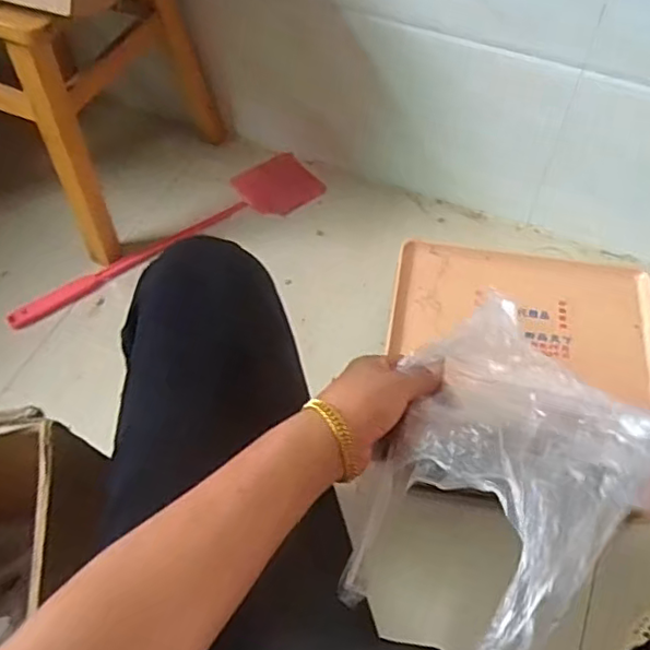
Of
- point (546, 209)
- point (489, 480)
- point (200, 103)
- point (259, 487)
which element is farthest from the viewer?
point (200, 103)

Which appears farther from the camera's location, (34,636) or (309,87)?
(309,87)

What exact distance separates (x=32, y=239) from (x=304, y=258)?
1.405 ft

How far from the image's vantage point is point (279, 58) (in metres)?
1.179

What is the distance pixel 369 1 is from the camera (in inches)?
35.30

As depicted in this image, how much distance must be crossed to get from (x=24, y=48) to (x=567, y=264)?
2.388 ft

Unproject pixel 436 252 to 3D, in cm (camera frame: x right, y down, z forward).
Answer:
(15.3, -9.8, 90.1)

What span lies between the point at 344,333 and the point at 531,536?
1.825ft

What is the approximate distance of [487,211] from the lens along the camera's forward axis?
109.5 cm

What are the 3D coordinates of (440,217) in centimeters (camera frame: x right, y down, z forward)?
(19.1, -17.6, 108.4)

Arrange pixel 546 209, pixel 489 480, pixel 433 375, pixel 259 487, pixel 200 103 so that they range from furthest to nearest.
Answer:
pixel 200 103
pixel 546 209
pixel 433 375
pixel 489 480
pixel 259 487

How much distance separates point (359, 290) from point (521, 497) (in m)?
0.587

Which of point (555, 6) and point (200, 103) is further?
point (200, 103)

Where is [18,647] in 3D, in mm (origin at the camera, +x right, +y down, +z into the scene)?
(-142, 150, 316)

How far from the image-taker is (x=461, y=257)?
0.901m

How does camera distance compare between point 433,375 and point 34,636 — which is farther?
point 433,375

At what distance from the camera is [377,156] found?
1.107m

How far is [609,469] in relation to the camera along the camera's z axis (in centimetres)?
42.5

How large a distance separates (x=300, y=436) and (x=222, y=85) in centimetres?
90.7

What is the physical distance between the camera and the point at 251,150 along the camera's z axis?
1.185 metres

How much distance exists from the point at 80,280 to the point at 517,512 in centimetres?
78.4

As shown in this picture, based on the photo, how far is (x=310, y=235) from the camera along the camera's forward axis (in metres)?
1.078

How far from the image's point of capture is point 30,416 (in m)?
0.568
